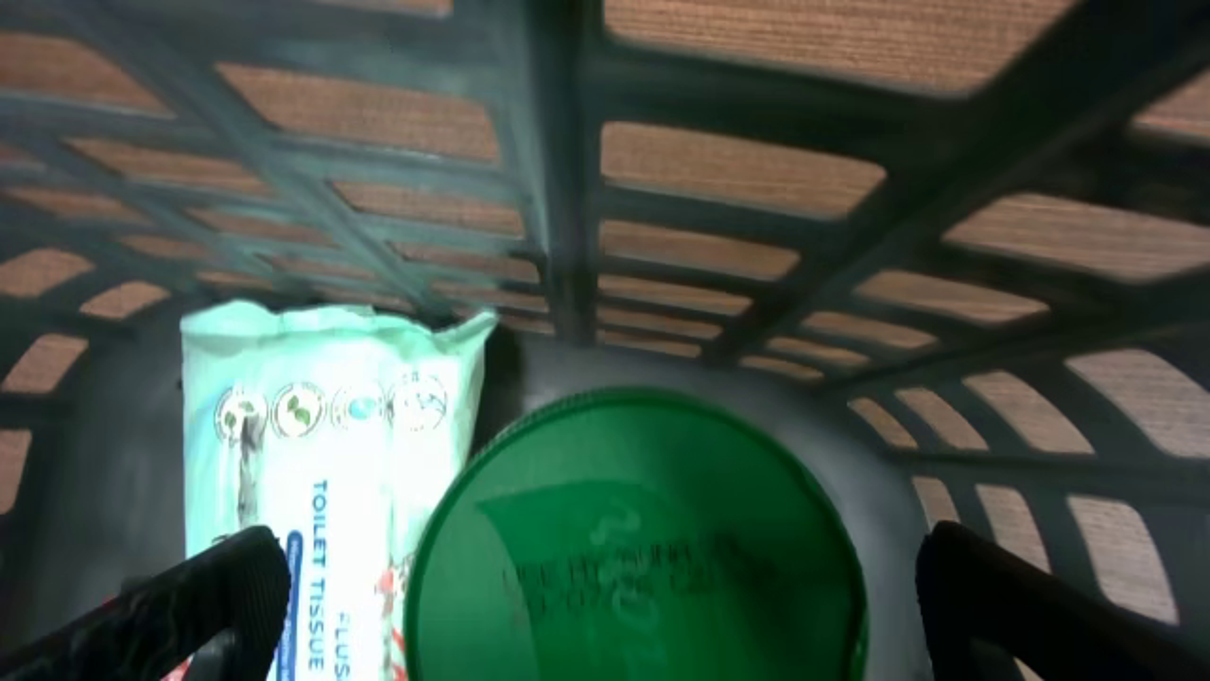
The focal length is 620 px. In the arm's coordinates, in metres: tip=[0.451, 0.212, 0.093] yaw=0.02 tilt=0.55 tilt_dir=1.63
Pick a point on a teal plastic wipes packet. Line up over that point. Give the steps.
Teal plastic wipes packet: at (333, 390)
Spot straight below the gripper: (601, 559)
Error right in the image ≈ -0.065 m
Error up in the image ≈ 0.026 m
Image right, in the arm's axes = (cos(yaw), sin(yaw)) = (cos(0.02), sin(0.02)) = (1.000, 0.020)
Image up, in the arm's axes = (-sin(yaw), cos(yaw)) = (-0.020, 1.000)
Move = error right × image right + error up × image up = -0.065 × (1.000, 0.020) + 0.026 × (-0.020, 1.000) = (-0.066, 0.025) m
New position = tip + move = (0.451, 0.212) + (-0.066, 0.025) = (0.385, 0.237) m
Length of the move = √((-0.066)² + 0.025²) = 0.071 m
Lined up before moving (within 0.02 m)? 0.071 ≥ 0.02, so no
